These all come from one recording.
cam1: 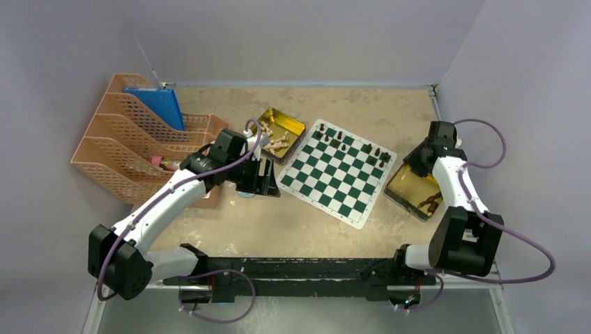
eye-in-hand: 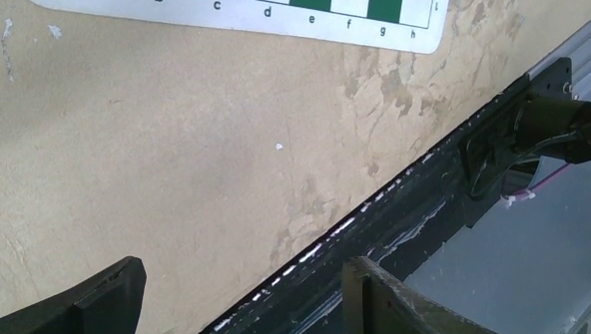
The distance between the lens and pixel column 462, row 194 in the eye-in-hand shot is 19 inches.
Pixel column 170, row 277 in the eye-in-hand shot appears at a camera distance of 12 inches.
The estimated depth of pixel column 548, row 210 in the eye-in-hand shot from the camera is 24 inches.
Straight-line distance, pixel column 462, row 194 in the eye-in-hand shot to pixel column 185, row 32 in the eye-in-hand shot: 14 inches.
